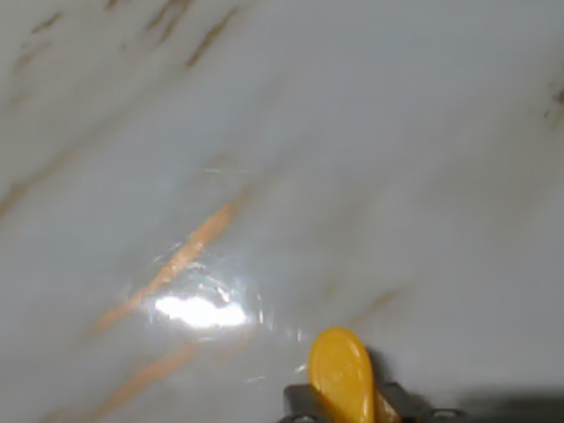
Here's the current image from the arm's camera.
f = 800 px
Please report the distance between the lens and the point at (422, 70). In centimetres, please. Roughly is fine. ~29 cm.
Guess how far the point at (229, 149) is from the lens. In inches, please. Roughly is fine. ~11 in.
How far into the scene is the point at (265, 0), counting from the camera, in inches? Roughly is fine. ~12 in.
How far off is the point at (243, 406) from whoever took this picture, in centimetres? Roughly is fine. ~27 cm.
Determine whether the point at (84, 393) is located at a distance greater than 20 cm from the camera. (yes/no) Yes.
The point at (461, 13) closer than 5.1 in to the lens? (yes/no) No.
